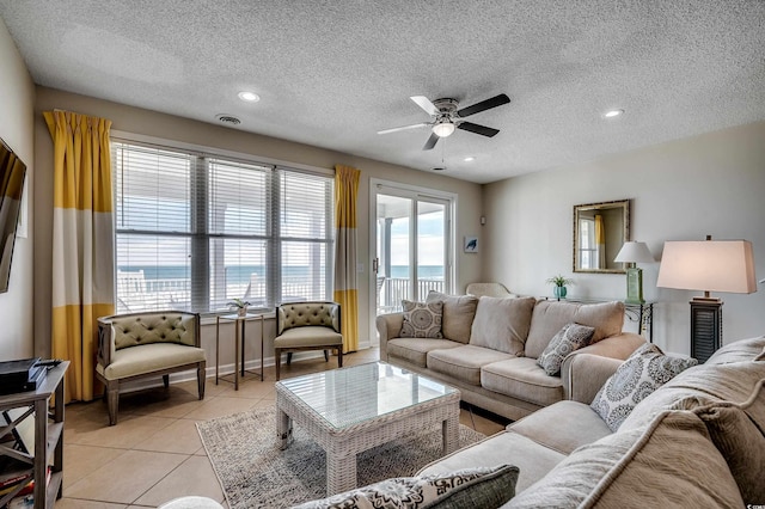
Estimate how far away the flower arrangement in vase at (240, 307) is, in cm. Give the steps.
Opposite edges: (227, 303), (248, 311)
Real span ≈ 22.7 cm
Apparent span = √((248 − 227)² + (311 − 303)²) = 22 px
Focal length ≈ 360 px
Depth = focal length × real span / apparent span = 360 × 22.7 / 22 = 371.5 cm
